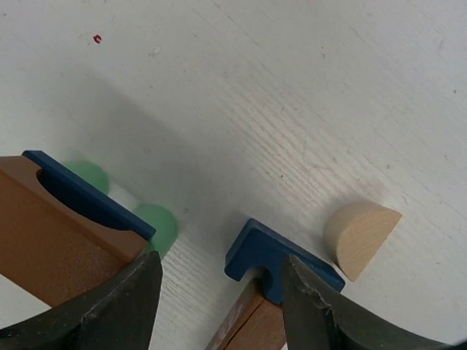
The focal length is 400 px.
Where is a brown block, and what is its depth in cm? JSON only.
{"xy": [1, 216], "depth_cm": 12.6}
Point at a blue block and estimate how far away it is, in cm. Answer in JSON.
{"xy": [260, 247], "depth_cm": 20.6}
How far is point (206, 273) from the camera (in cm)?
24.0
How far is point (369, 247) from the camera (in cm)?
20.7
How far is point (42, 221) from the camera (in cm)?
12.7
